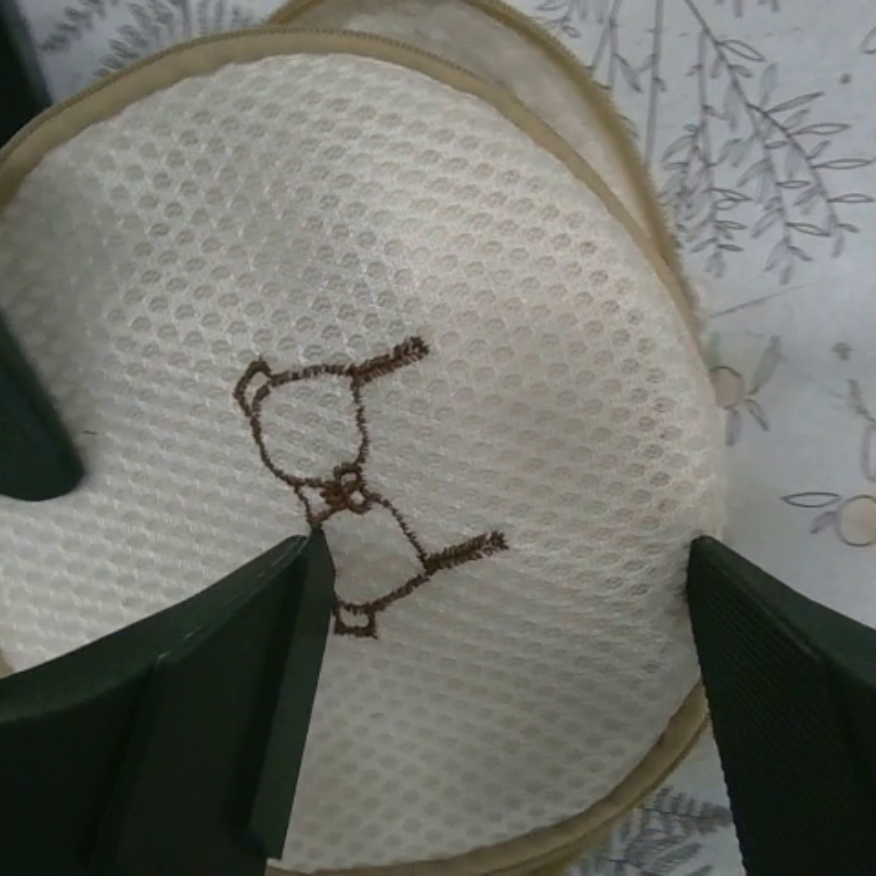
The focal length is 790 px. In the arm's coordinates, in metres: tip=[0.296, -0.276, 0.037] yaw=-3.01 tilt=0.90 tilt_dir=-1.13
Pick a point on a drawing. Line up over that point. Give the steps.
Drawing: pixel (333, 491)
Going straight down, the gripper lands at: (505, 545)
Offset right in the picture ~ -0.028 m
Offset up in the picture ~ 0.011 m
Picture right, in the arm's axes = (cos(yaw), sin(yaw)) = (cos(-3.01), sin(-3.01)) = (-0.991, -0.131)
Picture up, in the arm's axes = (-sin(yaw), cos(yaw)) = (0.131, -0.991)
Move = offset right * picture right + offset up * picture up = -0.028 * (-0.991, -0.131) + 0.011 * (0.131, -0.991) = (0.029, -0.007) m
Goal = tip + move = (0.296, -0.276) + (0.029, -0.007) = (0.325, -0.283) m
Length of the move = sqrt(0.029**2 + (-0.007)**2) = 0.030 m
Lined up to begin with (within 0.02 m)? 0.030 >= 0.02, so no
